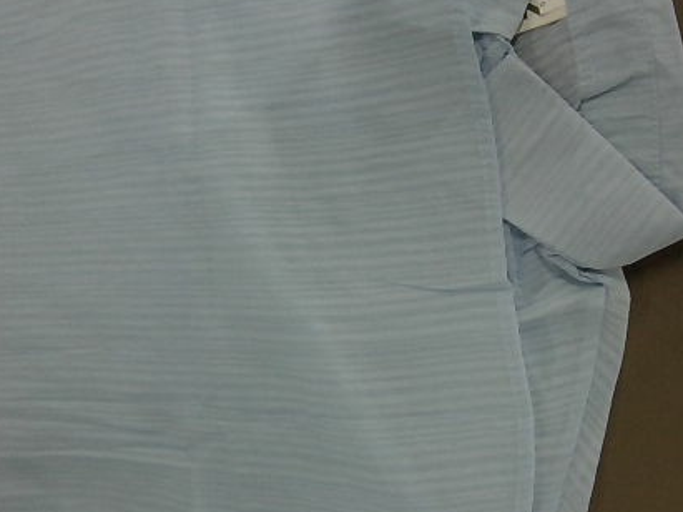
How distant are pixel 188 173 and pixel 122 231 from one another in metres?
0.053

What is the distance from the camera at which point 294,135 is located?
373 millimetres

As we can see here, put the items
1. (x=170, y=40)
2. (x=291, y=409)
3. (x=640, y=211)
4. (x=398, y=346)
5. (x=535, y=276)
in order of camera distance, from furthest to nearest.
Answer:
(x=170, y=40)
(x=291, y=409)
(x=398, y=346)
(x=535, y=276)
(x=640, y=211)

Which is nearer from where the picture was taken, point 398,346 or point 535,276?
point 535,276

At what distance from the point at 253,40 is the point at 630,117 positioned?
18.7 cm

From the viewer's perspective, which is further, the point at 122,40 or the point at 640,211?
the point at 122,40

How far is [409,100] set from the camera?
0.345 metres

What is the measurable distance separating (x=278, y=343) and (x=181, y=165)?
4.15 inches

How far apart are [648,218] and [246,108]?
0.200 m

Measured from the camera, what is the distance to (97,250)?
0.430 metres

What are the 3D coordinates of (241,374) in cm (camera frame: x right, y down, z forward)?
(-4.9, 5.9, 38.7)

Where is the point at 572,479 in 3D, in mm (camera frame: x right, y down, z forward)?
(96, 93, 313)

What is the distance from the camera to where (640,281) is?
30.2 cm

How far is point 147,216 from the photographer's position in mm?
414

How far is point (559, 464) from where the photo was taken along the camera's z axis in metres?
0.315

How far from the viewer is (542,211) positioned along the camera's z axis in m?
0.316

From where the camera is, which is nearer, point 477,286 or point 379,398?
point 477,286

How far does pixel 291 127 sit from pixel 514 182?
114 millimetres

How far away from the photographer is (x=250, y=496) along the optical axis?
1.259ft

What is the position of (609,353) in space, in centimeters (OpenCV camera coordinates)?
(10.9, 4.0, 30.6)

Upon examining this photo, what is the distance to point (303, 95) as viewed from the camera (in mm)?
371

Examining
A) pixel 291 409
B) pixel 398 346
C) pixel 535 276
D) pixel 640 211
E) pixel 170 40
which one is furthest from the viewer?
pixel 170 40

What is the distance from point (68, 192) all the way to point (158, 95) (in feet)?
0.256
